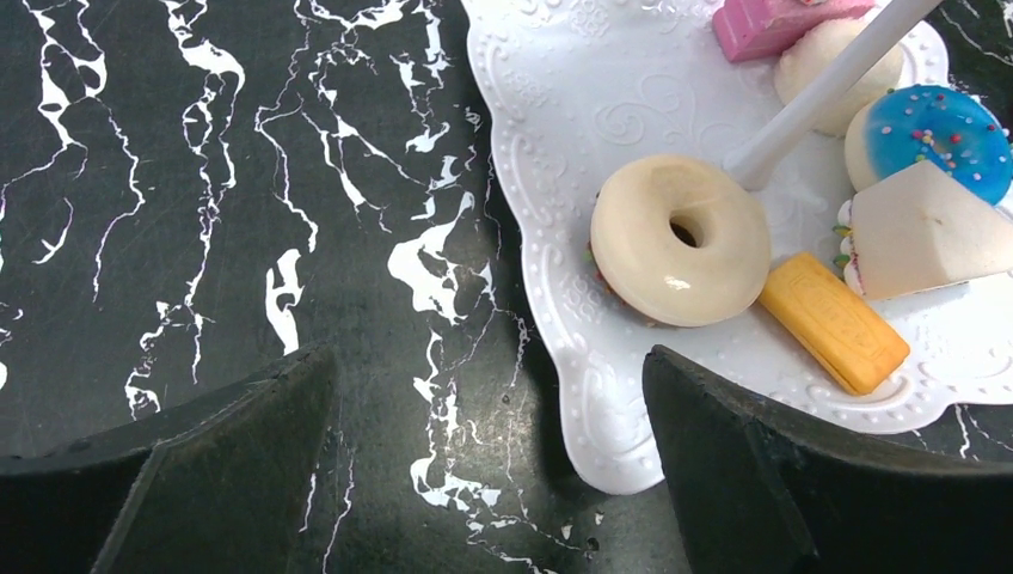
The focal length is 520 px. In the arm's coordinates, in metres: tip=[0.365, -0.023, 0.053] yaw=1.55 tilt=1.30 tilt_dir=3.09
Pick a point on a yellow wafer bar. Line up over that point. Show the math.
Yellow wafer bar: pixel (855, 346)
Going straight down, the gripper lands at: (474, 387)
Gap right in the picture ≈ 0.142 m
Gap up in the picture ≈ 0.016 m
Picture right, in the arm's axes = (cos(yaw), sin(yaw)) = (cos(1.55), sin(1.55)) = (0.021, 1.000)
Picture up, in the arm's axes = (-sin(yaw), cos(yaw)) = (-1.000, 0.021)
Move = gap right × picture right + gap up × picture up = 0.142 × (0.021, 1.000) + 0.016 × (-1.000, 0.021) = (-0.013, 0.142) m
Goal = tip + move = (0.365, -0.023) + (-0.013, 0.142) = (0.352, 0.119) m
Distance to move = √((-0.013)² + 0.142²) = 0.143 m
Already lined up (within 0.02 m)? 0.143 ≥ 0.02, so no
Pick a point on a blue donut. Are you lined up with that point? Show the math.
Blue donut: pixel (929, 124)
Going straight down, the gripper lands at: (474, 387)
Gap right in the picture ≈ 0.189 m
Gap up in the picture ≈ 0.110 m
Picture right, in the arm's axes = (cos(yaw), sin(yaw)) = (cos(1.55), sin(1.55)) = (0.021, 1.000)
Picture up, in the arm's axes = (-sin(yaw), cos(yaw)) = (-1.000, 0.021)
Move = gap right × picture right + gap up × picture up = 0.189 × (0.021, 1.000) + 0.110 × (-1.000, 0.021) = (-0.106, 0.191) m
Goal = tip + move = (0.365, -0.023) + (-0.106, 0.191) = (0.259, 0.168) m
Distance to move = √((-0.106)² + 0.191²) = 0.218 m
Lined up (within 0.02 m)? 0.218 ≥ 0.02, so no
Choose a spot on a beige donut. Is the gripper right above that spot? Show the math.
Beige donut: pixel (691, 286)
Going straight down, the gripper lands at: (474, 387)
Gap right in the picture ≈ 0.072 m
Gap up in the picture ≈ 0.032 m
Picture right, in the arm's axes = (cos(yaw), sin(yaw)) = (cos(1.55), sin(1.55)) = (0.021, 1.000)
Picture up, in the arm's axes = (-sin(yaw), cos(yaw)) = (-1.000, 0.021)
Move = gap right × picture right + gap up × picture up = 0.072 × (0.021, 1.000) + 0.032 × (-1.000, 0.021) = (-0.030, 0.073) m
Goal = tip + move = (0.365, -0.023) + (-0.030, 0.073) = (0.335, 0.050) m
Distance to move = √((-0.030)² + 0.073²) = 0.079 m
Lined up (within 0.02 m)? 0.079 ≥ 0.02, so no
